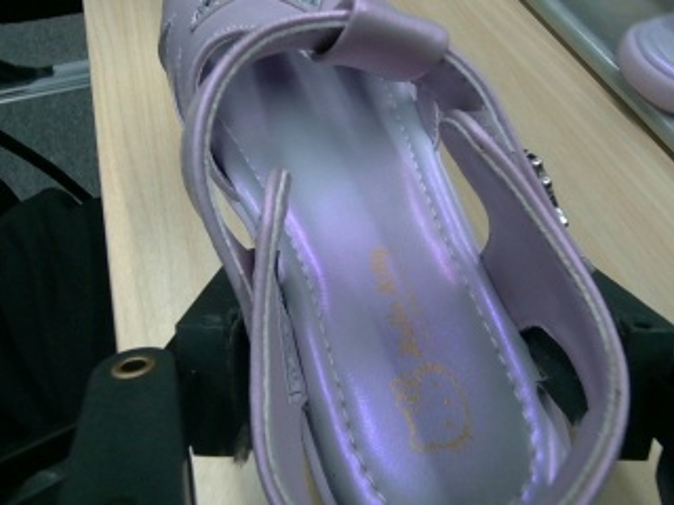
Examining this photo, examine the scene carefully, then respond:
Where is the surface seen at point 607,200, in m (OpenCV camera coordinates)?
(0.102, -0.019, 0.166)

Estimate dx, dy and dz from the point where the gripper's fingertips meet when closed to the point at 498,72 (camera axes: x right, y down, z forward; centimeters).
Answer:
(5.8, -8.8, 9.0)

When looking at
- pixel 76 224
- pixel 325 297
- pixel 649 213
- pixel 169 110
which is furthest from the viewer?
pixel 76 224

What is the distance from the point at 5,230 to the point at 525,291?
25.3 centimetres

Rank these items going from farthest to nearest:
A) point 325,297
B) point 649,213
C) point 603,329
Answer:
point 649,213 → point 325,297 → point 603,329

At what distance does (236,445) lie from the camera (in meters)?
0.074

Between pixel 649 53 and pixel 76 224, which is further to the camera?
pixel 76 224

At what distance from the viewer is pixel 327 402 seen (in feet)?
0.257

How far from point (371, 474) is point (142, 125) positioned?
6.60 inches

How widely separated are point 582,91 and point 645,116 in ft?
0.093

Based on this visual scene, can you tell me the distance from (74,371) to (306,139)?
16.7 cm

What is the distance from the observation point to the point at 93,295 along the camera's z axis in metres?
0.217

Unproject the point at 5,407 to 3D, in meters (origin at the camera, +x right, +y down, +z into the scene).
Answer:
(-0.136, 0.064, 0.195)

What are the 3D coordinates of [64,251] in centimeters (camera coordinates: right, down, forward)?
(-13.2, -0.1, 22.8)

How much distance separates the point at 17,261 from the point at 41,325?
0.037 metres

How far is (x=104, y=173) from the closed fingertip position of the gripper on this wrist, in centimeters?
12.7

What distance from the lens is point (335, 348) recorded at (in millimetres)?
83

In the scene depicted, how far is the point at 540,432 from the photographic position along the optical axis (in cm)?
7.6

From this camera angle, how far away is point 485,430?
7.6 centimetres

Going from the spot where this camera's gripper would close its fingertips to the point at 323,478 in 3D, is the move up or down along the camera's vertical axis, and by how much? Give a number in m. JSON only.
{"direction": "down", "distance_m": 0.032}

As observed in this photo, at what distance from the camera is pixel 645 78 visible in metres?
0.168

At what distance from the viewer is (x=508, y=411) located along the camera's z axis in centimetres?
7.7

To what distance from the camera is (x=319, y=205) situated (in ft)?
0.301

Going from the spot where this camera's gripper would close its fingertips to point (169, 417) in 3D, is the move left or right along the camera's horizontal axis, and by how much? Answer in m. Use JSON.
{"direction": "left", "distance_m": 0.035}

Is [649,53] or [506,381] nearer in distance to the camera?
[506,381]

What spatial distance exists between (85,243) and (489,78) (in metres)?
0.206

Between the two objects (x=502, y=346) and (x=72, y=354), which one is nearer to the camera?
(x=502, y=346)
